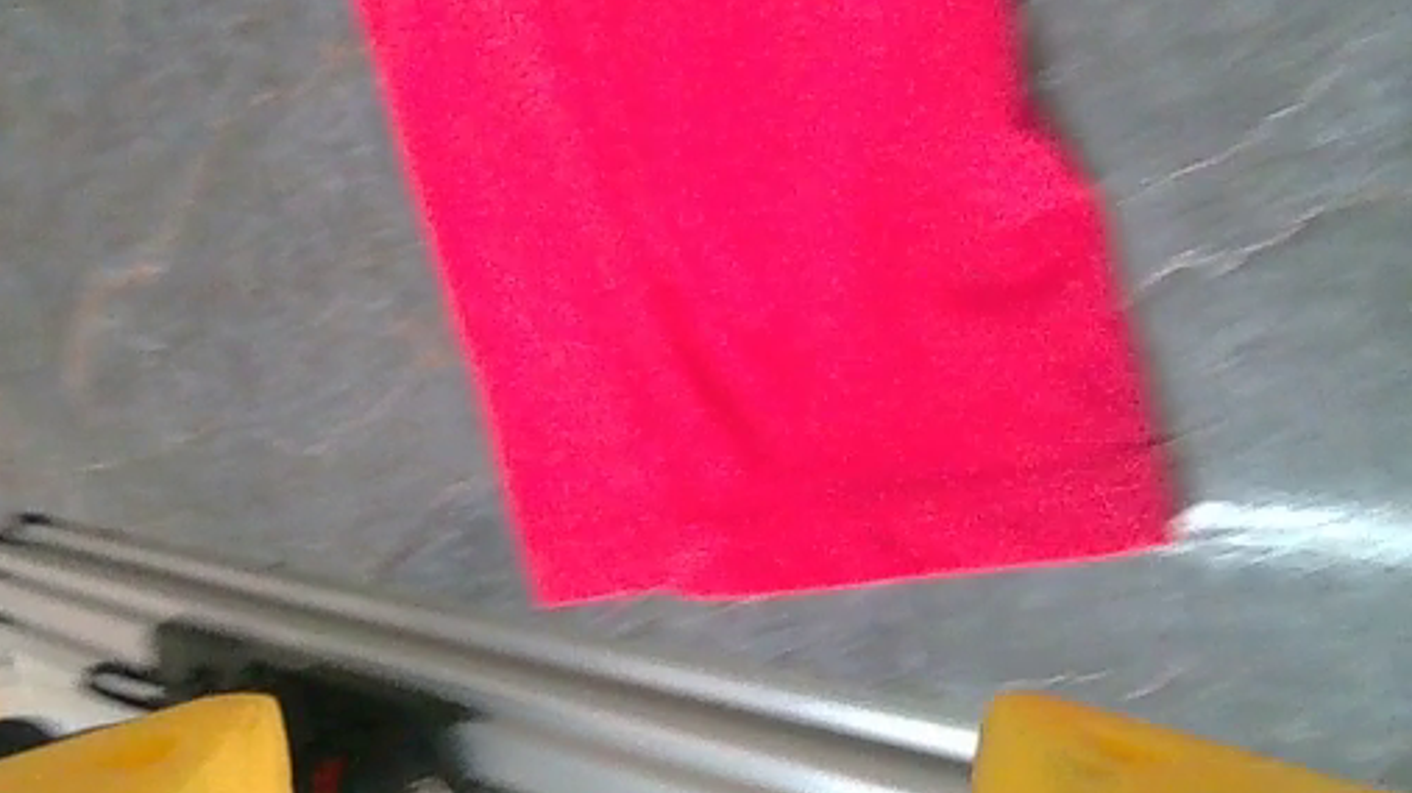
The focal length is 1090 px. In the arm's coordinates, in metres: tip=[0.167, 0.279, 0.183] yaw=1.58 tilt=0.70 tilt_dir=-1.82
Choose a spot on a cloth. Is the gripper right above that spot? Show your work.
Cloth: pixel (767, 240)
Where the gripper would land: (1155, 326)
Error right in the picture ≈ -0.087 m
Error up in the picture ≈ 0.008 m
Picture right, in the arm's axes = (cos(yaw), sin(yaw)) = (cos(1.58), sin(1.58)) = (-0.009, 1.000)
Picture up, in the arm's axes = (-sin(yaw), cos(yaw)) = (-1.000, -0.009)
Move = error right · picture right + error up · picture up = -0.087 · (-0.009, 1.000) + 0.008 · (-1.000, -0.009) = (-0.007, -0.087) m
Goal = tip + move = (0.167, 0.279) + (-0.007, -0.087) = (0.160, 0.192) m
Distance to move = √((-0.007)² + (-0.087)²) = 0.087 m
Lined up (within 0.02 m)? 0.087 ≥ 0.02, so no
